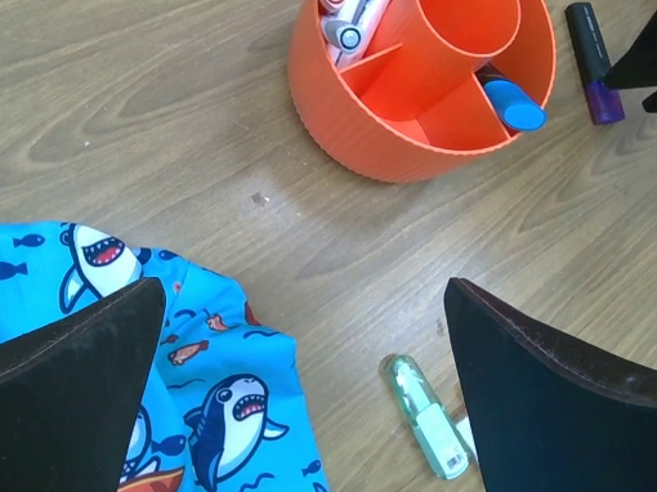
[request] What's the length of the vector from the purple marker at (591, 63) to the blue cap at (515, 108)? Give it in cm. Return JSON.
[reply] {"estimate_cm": 20.5}
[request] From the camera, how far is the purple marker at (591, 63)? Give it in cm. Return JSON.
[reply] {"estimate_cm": 41.7}
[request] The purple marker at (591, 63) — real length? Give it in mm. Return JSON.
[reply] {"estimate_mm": 107}
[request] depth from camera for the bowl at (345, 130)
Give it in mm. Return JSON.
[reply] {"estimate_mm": 281}
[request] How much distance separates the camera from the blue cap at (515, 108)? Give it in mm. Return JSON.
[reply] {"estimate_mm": 268}
